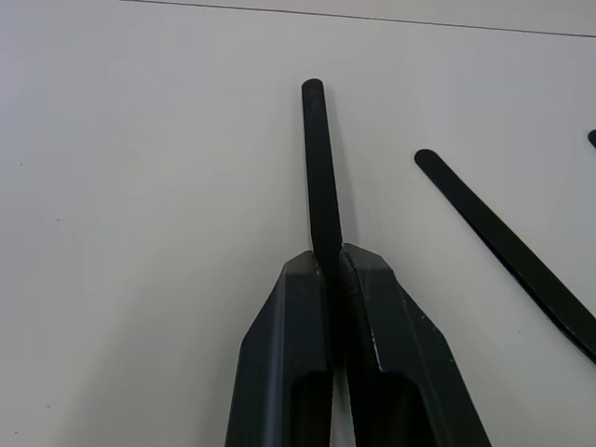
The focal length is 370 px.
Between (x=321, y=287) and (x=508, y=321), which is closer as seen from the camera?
(x=321, y=287)

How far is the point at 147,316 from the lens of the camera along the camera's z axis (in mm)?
101

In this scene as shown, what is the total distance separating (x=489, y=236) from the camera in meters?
0.110

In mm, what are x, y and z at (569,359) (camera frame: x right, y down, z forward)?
(68, 35, 91)

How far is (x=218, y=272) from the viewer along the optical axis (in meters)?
0.107

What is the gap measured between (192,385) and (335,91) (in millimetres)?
120

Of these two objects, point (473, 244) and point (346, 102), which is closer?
point (473, 244)

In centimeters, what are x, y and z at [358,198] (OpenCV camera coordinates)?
(2.0, -0.8, 12.0)

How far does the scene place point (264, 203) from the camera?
0.395 feet

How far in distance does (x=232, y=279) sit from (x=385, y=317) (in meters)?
0.053

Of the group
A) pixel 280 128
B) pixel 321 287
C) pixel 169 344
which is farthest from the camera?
pixel 280 128

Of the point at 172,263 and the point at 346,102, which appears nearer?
the point at 172,263

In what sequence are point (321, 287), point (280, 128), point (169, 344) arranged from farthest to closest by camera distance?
point (280, 128) > point (169, 344) > point (321, 287)

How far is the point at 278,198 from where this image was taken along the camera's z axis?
0.397 feet

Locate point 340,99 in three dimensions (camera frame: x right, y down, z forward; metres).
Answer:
(0.017, -0.050, 0.149)

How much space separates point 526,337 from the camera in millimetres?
94

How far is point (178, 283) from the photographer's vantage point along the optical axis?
4.16 inches

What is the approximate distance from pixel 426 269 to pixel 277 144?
0.224ft

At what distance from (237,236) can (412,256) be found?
0.173 ft

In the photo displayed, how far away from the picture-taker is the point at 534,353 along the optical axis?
0.092 meters

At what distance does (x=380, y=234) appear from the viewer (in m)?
0.113

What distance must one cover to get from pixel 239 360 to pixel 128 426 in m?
0.045
